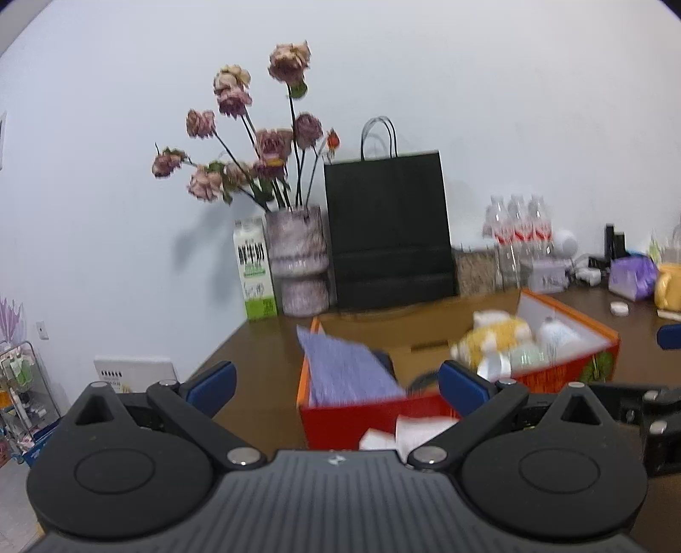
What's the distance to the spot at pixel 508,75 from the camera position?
About 0.637 m
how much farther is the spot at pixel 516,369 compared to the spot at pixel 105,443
About 0.228 m
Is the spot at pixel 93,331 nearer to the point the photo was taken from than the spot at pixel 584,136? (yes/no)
No
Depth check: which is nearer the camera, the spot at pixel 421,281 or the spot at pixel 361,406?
The spot at pixel 361,406
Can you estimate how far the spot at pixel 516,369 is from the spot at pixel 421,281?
About 0.405 m
